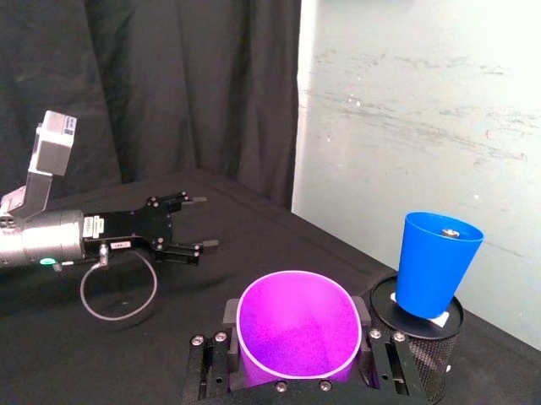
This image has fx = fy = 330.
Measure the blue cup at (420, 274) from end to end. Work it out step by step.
Real size: about 9.3 cm
Opposite edges: (404, 308), (449, 218)
Apparent size = sqrt((449 - 404)^2 + (308 - 218)^2) = 101 px
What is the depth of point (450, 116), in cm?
66.7
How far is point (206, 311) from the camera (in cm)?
43.4
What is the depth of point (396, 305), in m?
0.314
